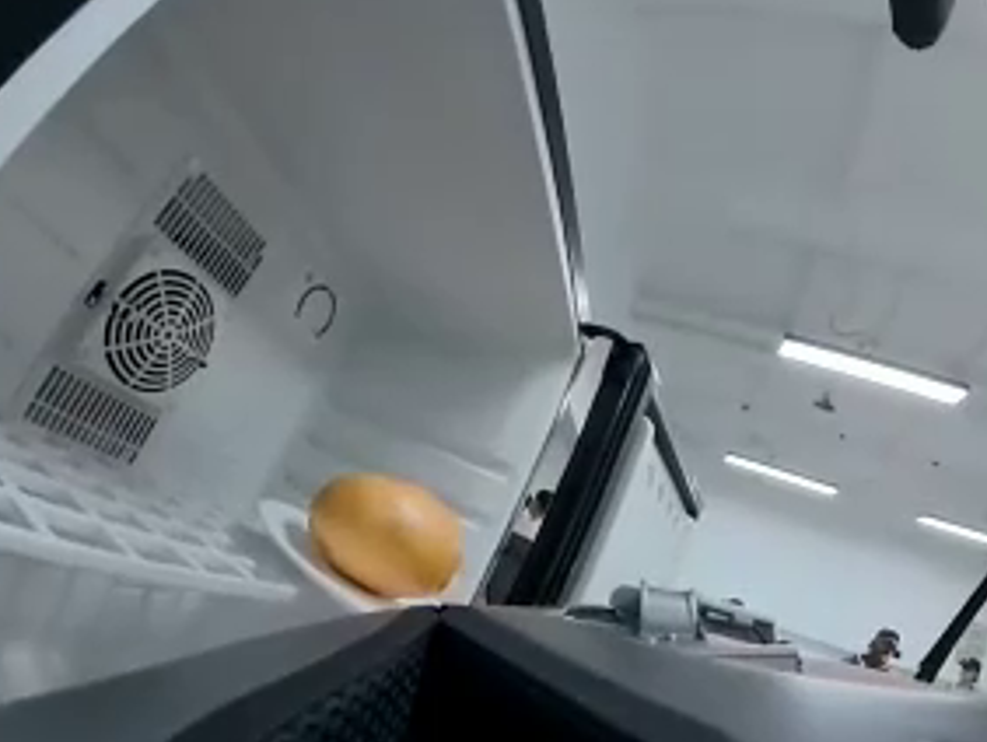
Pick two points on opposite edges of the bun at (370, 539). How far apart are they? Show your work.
True span ~ 10.2 cm
Opposite edges: (302, 539), (463, 539)
Span in pixels = 463 - 302 = 161 px
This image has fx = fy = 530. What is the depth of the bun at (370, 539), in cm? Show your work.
Depth = focal length * true span / span in pixels = 530 * 10.2 / 161 = 33.6 cm
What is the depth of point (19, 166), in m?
0.212
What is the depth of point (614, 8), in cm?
247.9
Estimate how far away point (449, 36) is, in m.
0.195
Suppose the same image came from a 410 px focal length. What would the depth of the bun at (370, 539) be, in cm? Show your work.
Depth = focal length * true span / span in pixels = 410 * 10.2 / 161 = 26.0 cm
